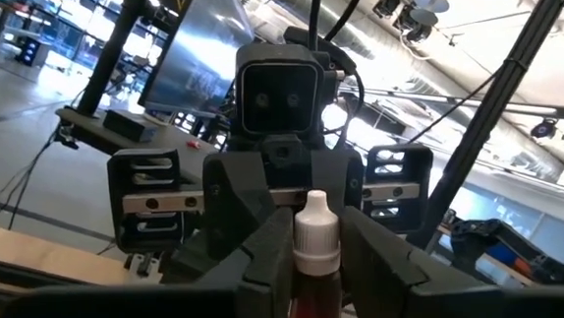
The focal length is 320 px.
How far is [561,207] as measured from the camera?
4.125 meters

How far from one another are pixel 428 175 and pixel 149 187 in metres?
0.164

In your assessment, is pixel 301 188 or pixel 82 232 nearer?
pixel 301 188

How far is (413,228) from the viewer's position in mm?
200

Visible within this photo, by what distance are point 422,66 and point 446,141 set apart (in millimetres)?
990

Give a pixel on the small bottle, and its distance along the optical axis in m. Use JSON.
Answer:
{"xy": [317, 231], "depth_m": 0.098}

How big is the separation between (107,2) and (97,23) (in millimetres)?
300

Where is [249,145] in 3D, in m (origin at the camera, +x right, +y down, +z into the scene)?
(-0.020, -0.008, 0.193)

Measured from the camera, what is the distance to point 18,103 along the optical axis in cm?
355.0

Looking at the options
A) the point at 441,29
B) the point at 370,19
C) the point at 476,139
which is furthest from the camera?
the point at 370,19

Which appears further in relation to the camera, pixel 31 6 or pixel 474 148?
pixel 31 6

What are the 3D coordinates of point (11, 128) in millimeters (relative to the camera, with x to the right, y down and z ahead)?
(-2496, -281, 2926)

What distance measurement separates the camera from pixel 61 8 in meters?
4.175

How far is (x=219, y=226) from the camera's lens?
159 millimetres

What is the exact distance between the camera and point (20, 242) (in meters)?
0.540

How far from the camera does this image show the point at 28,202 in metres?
2.078

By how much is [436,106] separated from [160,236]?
15.146 ft

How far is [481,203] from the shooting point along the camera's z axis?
4475 millimetres
